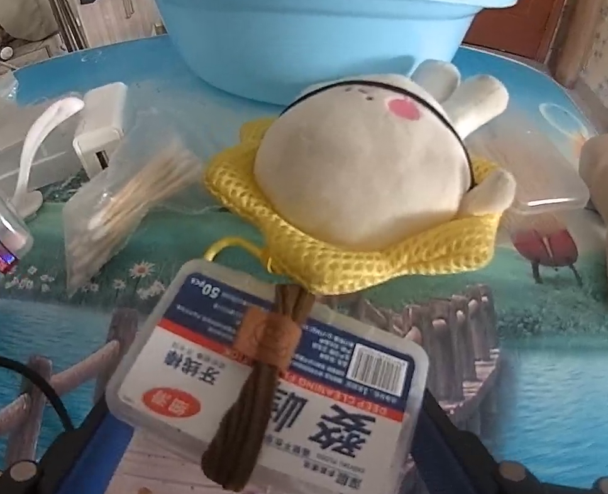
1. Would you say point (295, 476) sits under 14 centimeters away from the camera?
Yes
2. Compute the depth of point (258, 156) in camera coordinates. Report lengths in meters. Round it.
It's about 0.14 meters away.
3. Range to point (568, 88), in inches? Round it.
Close to 56 inches.
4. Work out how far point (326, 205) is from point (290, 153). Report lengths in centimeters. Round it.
It's about 2 centimeters.
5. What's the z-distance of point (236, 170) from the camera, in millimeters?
Somewhere near 133 millimeters.
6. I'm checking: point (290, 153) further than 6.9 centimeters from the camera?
Yes
